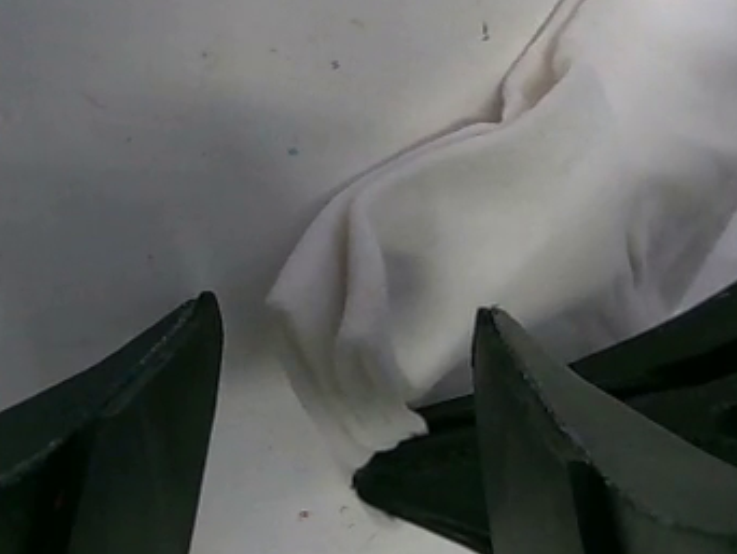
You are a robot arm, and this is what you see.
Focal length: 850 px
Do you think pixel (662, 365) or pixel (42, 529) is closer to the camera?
Pixel (42, 529).
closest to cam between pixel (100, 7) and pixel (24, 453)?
Pixel (24, 453).
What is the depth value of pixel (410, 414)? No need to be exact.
Approximately 19 centimeters.
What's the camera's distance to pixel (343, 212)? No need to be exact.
Approximately 16 centimeters.
